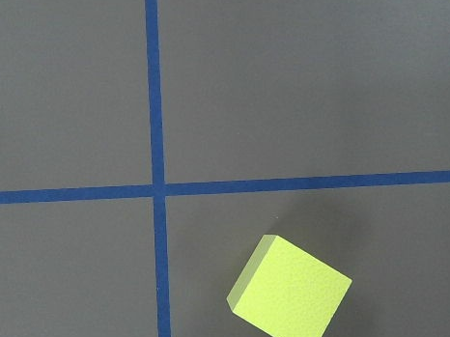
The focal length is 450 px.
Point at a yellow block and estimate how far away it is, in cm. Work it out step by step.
Pixel: (288, 294)
Edge pixels: (265, 332), (310, 255)
Apparent size = √((310 − 265)² + (332 − 255)²) = 89 px
True size ≈ 5.9 cm
Depth = focal length × true size ÷ apparent size = 450 × 5.9 ÷ 89 = 29.8 cm
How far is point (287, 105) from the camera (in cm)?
37.4
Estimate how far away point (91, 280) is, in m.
0.357
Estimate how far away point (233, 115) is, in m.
0.371
